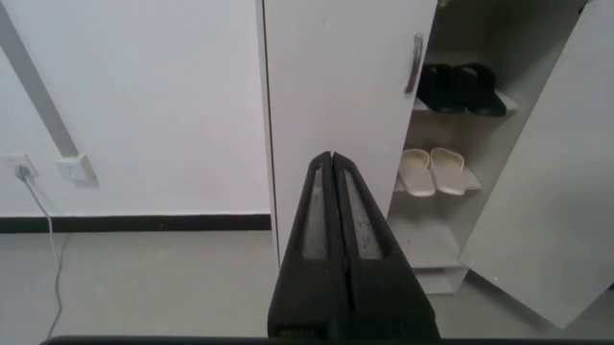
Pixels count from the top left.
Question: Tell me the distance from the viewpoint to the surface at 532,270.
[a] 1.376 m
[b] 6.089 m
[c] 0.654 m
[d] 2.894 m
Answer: c

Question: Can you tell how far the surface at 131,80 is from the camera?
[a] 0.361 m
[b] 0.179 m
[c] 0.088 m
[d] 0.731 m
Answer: d

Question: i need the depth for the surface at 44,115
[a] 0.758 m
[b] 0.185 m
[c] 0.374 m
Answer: a

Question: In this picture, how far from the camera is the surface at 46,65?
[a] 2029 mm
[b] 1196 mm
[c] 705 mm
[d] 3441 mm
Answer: c

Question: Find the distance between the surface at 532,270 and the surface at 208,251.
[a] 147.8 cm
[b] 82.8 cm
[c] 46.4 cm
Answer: b

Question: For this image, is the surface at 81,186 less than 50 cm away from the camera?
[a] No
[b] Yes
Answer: a

